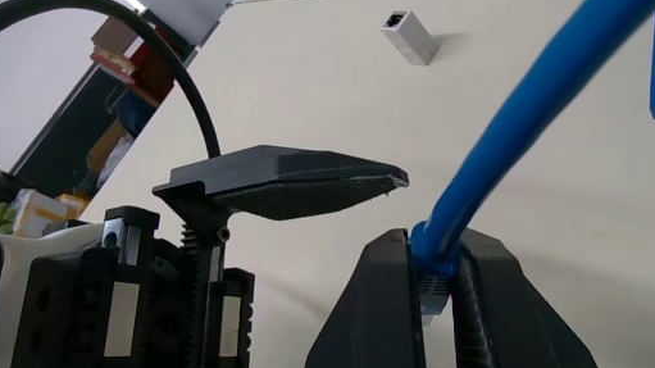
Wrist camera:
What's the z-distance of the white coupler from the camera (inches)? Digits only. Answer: 12.4
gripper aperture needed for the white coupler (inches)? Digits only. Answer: 0.9
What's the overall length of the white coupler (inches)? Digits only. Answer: 1.5
